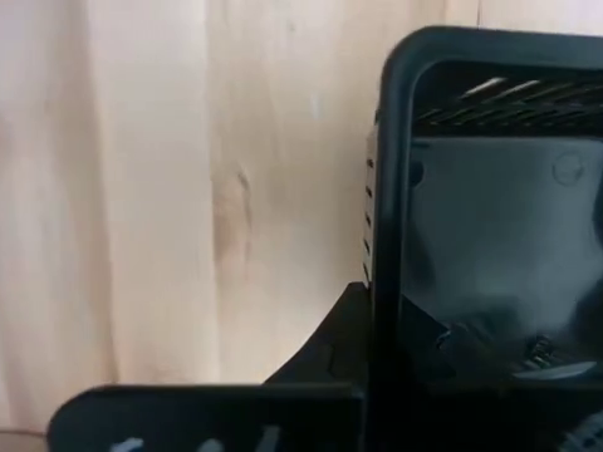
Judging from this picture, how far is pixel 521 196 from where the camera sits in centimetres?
16.8

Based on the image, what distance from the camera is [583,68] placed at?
0.222ft

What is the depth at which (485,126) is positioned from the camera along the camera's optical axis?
5.76 inches

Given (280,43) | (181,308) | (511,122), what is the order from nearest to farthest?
(511,122) < (280,43) < (181,308)

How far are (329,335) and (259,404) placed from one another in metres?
0.040

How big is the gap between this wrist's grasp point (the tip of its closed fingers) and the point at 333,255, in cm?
7.5

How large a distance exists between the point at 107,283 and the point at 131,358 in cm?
3.8

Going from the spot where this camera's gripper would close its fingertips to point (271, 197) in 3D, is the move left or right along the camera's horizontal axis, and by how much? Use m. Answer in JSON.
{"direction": "left", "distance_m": 0.031}

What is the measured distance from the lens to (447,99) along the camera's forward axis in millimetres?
100

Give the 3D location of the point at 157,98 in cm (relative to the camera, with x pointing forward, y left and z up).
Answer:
(16.0, 5.5, 4.9)

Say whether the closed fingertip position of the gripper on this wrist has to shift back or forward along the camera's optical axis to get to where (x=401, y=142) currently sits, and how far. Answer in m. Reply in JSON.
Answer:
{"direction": "back", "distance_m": 0.036}

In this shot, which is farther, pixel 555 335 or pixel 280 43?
pixel 555 335

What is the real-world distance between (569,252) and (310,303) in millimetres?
121

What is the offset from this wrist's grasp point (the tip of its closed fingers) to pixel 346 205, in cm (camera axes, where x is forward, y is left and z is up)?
(6.9, -0.1, 2.8)

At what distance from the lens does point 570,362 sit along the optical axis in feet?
0.616

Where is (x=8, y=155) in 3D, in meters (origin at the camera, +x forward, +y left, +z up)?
(0.162, 0.111, 0.027)

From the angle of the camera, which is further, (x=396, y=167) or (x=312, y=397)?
(x=396, y=167)

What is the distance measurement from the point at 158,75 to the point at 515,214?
6.14 inches

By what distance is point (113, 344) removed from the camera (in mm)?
187

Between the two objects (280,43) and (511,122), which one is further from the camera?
(280,43)

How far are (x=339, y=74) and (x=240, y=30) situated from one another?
0.041m

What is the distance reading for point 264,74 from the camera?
6.32 inches

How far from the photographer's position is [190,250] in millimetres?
178

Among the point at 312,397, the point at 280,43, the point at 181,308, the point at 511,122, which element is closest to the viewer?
the point at 312,397

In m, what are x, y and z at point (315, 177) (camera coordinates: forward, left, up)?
(0.173, -0.006, 0.020)

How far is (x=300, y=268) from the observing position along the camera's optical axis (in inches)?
7.23

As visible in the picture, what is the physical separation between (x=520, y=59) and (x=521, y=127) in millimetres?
95
